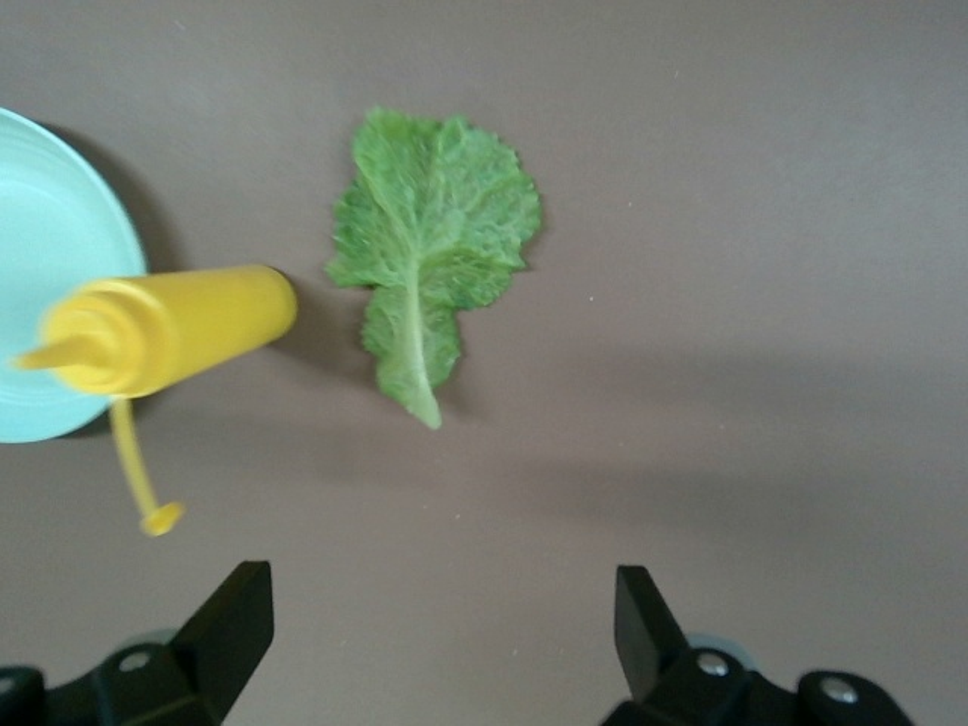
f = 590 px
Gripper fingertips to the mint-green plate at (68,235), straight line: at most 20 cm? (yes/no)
No
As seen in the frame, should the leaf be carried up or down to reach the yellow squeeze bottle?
down
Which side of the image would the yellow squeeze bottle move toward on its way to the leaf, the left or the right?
right
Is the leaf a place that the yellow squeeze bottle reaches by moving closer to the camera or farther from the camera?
farther
